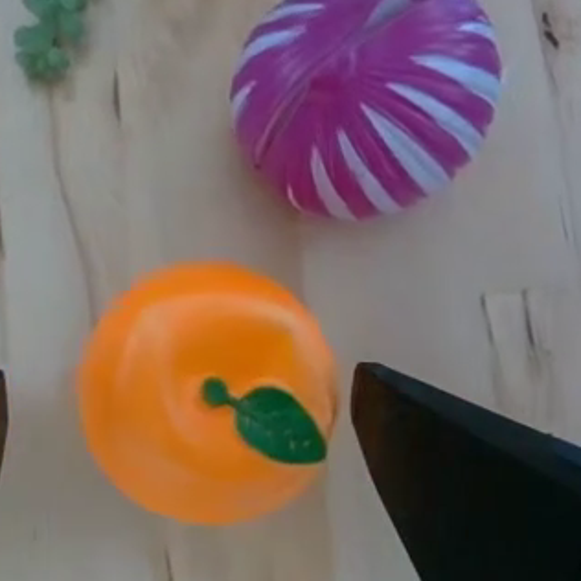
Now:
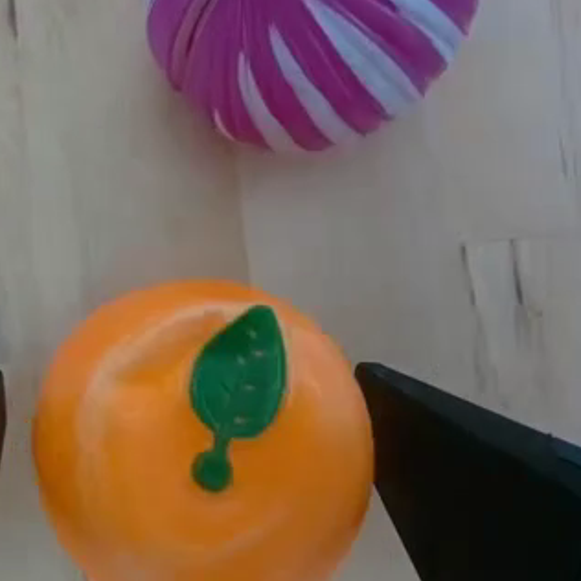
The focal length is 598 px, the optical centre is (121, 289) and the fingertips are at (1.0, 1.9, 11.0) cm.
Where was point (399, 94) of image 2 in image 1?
[434, 179]
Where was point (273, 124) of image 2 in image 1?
[334, 197]
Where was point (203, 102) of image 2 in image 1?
[278, 179]
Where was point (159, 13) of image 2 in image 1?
[248, 114]
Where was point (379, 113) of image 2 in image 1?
[418, 192]
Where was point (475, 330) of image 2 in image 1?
[492, 362]
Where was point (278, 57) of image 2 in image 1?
[343, 150]
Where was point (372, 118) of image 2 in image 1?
[412, 196]
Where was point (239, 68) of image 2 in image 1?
[312, 157]
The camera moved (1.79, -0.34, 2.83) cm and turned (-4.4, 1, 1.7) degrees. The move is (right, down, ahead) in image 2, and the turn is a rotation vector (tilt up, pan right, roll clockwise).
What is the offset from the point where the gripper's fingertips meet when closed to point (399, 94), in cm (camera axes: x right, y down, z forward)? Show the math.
Match in image 1: (434, 179)
Lens distortion: small
Without the rotation = (434, 179) rotated by (4.4, -1, -1.7) degrees = (422, 123)
Disparity in y = 123 - 94 = 29 px
Pixels from centre = 123 - 289 = -166 px
Depth = (focal length × move down - pixels from centre × move ahead) / disparity = (598 × (-0.34) - (-166) × 2.83) / 29 = (-203.32 - (-469.78)) / 29 = 266.46 / 29 = 9.2 cm
Right of the camera = (x - centre x) × depth / focal length = (399 - 121) × 9.2 / 598 = 4.3 cm
Down from the camera = (y - centre y) × depth / focal length = (94 - 289) × 9.2 / 598 = -3.0 cm
Offset = (right, down, depth) - fingertips = (4.3, -3.0, 9.2) - (1.0, 1.9, 11.0) = (3.3, -4.9, -1.8) cm
Between the fingers? no
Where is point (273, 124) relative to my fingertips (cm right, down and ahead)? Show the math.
Match in image 1: (334, 197)
Lens distortion: small
Without the rotation = (334, 197) rotated by (4.4, -1, -1.7) degrees = (322, 144)
Disparity in x = 322 - 273 = 49 px
Pixels from centre = 322 - 121 = 201 px
Depth = (focal length × move right - pixels from centre × move ahead) / disparity = (598 × 1.79 - 201 × 2.83) / 49 = (1070.42 - 568.83) / 49 = 501.59 / 49 = 10.2 cm
Right of the camera = (x - centre x) × depth / focal length = (273 - 121) × 10.2 / 598 = 2.6 cm
Down from the camera = (y - centre y) × depth / focal length = (124 - 289) × 10.2 / 598 = -2.8 cm
Offset = (right, down, depth) - fingertips = (2.6, -2.8, 10.2) - (1.0, 1.9, 11.0) = (1.6, -4.7, -0.8) cm
Between the fingers? no
